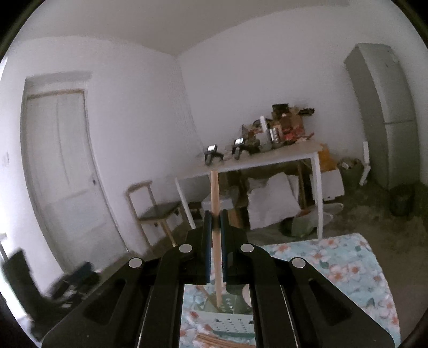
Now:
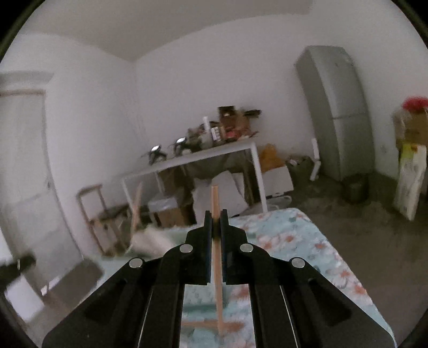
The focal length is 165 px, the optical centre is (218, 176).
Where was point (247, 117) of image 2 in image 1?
[301, 115]
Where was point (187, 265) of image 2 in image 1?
on the gripper
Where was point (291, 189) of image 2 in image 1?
[342, 194]
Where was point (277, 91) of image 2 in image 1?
[329, 89]
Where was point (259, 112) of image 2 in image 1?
[313, 110]
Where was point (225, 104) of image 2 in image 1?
[278, 101]
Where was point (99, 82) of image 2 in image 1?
[143, 78]
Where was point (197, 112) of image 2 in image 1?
[248, 107]
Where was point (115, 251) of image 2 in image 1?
[162, 247]
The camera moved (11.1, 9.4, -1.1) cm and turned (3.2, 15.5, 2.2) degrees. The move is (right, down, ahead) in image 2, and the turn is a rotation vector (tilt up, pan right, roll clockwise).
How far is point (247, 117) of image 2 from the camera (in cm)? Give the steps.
Match in image 1: (301, 115)
Lens distortion: too large to triangulate
Estimated depth ≈ 198.5 cm
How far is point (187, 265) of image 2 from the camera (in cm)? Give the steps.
Match in image 1: it moves with the camera, so can't triangulate
Estimated depth ≈ 7.2 cm
